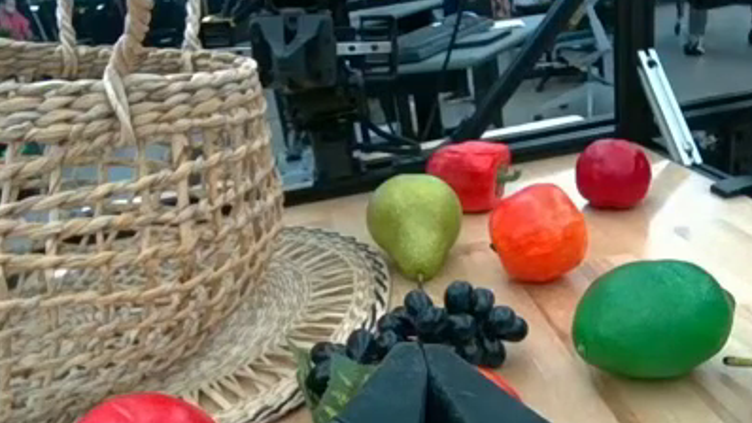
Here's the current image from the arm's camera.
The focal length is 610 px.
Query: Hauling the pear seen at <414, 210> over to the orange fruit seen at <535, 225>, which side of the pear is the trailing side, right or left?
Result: Left
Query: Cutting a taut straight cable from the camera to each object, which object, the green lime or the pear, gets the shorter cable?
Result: The green lime
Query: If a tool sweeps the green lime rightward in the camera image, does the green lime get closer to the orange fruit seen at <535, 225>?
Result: No
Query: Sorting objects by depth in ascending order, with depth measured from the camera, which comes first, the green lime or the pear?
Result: The green lime
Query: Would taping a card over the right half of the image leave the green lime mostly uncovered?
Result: No
